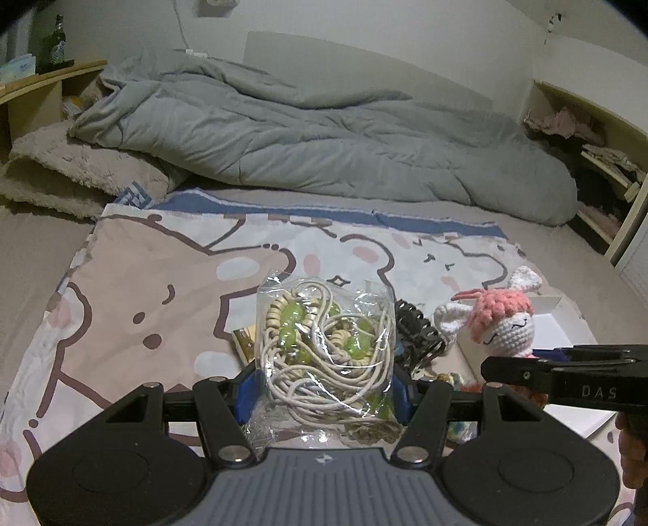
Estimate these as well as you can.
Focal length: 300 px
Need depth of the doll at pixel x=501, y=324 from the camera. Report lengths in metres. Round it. 0.19 metres
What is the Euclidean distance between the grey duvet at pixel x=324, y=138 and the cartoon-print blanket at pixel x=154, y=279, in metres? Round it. 0.57 metres
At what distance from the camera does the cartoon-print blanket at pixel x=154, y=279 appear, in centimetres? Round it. 39 centimetres
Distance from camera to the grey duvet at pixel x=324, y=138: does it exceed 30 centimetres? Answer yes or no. yes
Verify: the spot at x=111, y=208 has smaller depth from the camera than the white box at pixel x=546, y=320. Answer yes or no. yes
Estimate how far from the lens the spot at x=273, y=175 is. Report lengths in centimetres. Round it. 65 centimetres
